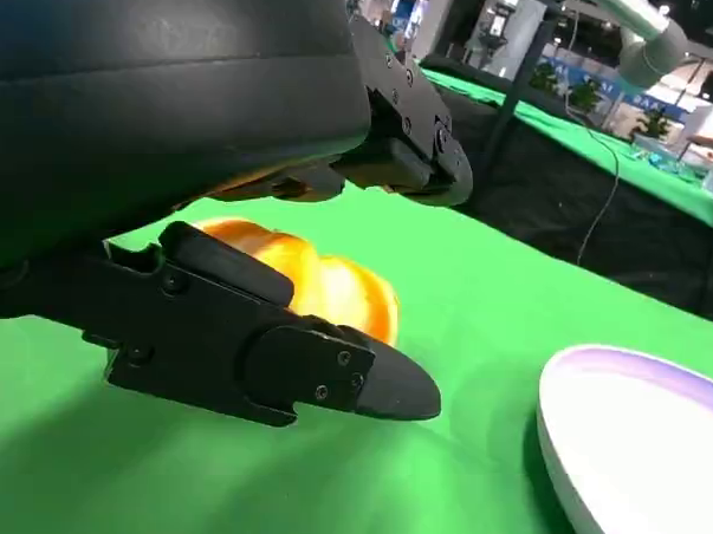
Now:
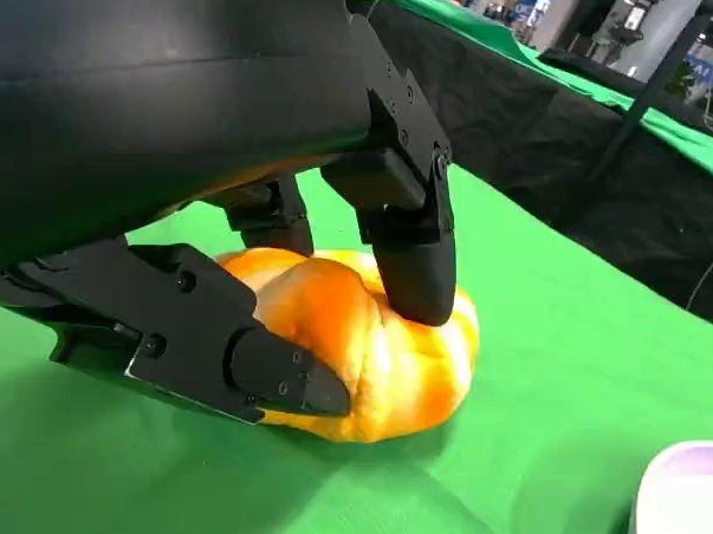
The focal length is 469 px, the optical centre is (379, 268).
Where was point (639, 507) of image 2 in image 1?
[541, 390]
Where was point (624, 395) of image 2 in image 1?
[526, 329]
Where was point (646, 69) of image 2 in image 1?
[512, 68]
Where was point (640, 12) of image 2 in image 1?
[501, 20]
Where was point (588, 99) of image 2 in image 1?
[467, 98]
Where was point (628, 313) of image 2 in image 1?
[523, 270]
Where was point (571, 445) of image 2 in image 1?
[488, 369]
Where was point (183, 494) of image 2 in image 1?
[174, 436]
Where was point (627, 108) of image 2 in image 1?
[501, 102]
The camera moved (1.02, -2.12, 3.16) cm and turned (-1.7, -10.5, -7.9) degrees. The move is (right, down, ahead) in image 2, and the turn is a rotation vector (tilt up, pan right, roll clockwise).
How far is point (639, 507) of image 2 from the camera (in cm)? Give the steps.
Match in image 1: (541, 390)
Lens distortion: small
With the camera's turn undone = (541, 390) rotated by (1.7, 10.5, 7.9) degrees = (623, 413)
Parallax in y = 413 - 507 = -94 px
Pixels from centre = 413 - 268 = 145 px
Depth = (focal length * move down - pixels from centre * move ahead) / parallax = (469 * (-2.12) - 145 * 3.16) / (-94) = (-994.28 - 458.2) / (-94) = -1452.48 / (-94) = 15.5 cm
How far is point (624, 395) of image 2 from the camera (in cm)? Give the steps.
Match in image 1: (526, 329)
Lens distortion: small
With the camera's turn undone = (526, 329) rotated by (1.7, 10.5, 7.9) degrees = (616, 346)
Parallax in y = 346 - 395 = -49 px
Pixels from centre = 346 - 268 = 78 px
Depth = (focal length * move down - pixels from centre * move ahead) / parallax = (469 * (-2.12) - 78 * 3.16) / (-49) = (-994.28 - 246.48) / (-49) = -1240.76 / (-49) = 25.3 cm
